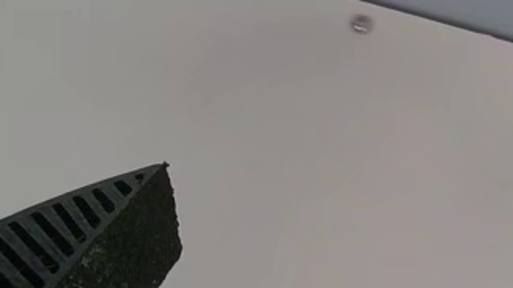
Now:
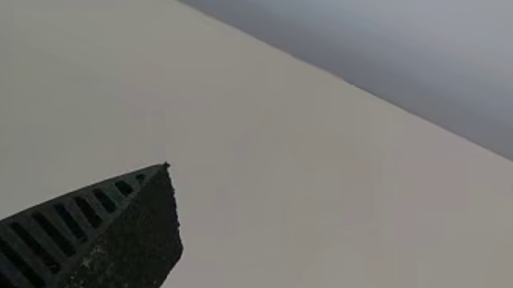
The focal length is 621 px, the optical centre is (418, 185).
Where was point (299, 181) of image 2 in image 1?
[115, 79]
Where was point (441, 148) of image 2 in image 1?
[280, 8]
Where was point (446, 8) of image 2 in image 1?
out of view
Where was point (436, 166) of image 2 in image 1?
[276, 30]
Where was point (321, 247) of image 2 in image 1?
[147, 149]
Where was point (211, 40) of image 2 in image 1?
out of view
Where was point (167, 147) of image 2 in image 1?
out of view
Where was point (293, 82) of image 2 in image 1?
out of view
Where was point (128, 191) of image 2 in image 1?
on the gripper
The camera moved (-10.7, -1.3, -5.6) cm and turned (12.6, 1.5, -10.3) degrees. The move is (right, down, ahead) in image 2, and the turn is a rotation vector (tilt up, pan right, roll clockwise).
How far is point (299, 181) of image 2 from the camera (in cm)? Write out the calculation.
In image 1: (115, 79)
Lens distortion: small
Corrected for the turn = (115, 79) rotated by (-12.6, -1.5, 10.3) degrees = (113, 162)
Parallax in x = 113 - 299 = -186 px
Pixels from centre = 113 - 418 = -305 px
Depth = (focal length · move right - pixels from centre · move ahead) / parallax = (621 · (-10.7) - (-305) · (-5.6)) / (-186) = (-6644.7 - 1708) / (-186) = -8352.7 / (-186) = 44.9 cm
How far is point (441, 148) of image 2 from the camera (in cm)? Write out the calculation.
In image 1: (280, 8)
Lens distortion: small
Corrected for the turn = (280, 8) rotated by (-12.6, -1.5, 10.3) degrees = (290, 126)
Parallax in x = 290 - 441 = -151 px
Pixels from centre = 290 - 418 = -128 px
Depth = (focal length · move right - pixels from centre · move ahead) / parallax = (621 · (-10.7) - (-128) · (-5.6)) / (-151) = (-6644.7 - 716.8) / (-151) = -7361.5 / (-151) = 48.8 cm
